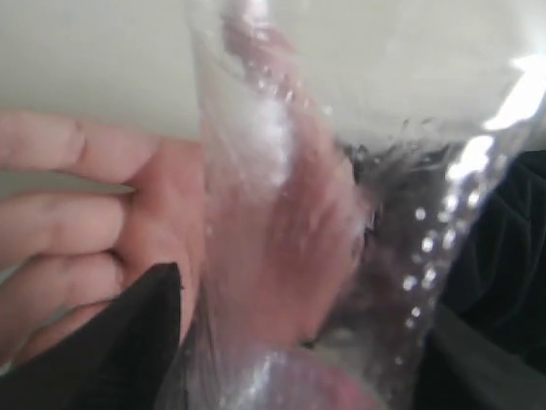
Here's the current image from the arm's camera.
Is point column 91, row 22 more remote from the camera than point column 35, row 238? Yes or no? yes
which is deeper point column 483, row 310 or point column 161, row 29 point column 483, row 310
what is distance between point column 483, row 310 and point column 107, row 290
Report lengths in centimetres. 27.3 cm
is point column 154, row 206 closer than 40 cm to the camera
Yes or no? yes
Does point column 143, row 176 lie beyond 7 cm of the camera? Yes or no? yes
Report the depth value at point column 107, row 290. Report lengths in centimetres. 16.5 cm
